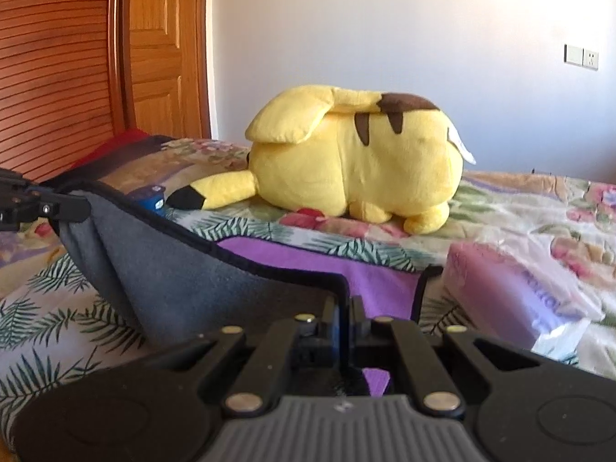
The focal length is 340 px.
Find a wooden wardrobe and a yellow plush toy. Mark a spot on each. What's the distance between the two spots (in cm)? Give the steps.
Wooden wardrobe: pixel (93, 48), depth ~ 63.7 cm
Yellow plush toy: pixel (334, 150), depth ~ 55.4 cm
Offset across the image ~ 76.5 cm
Depth offset = 63.7 - 55.4 = 8.3 cm
Straight-line distance = sqrt(offset across the image**2 + depth offset**2) = sqrt(76.5**2 + 8.3**2) = 76.9 cm
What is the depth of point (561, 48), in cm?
108.8
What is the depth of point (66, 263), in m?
0.376
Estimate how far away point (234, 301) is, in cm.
16.7
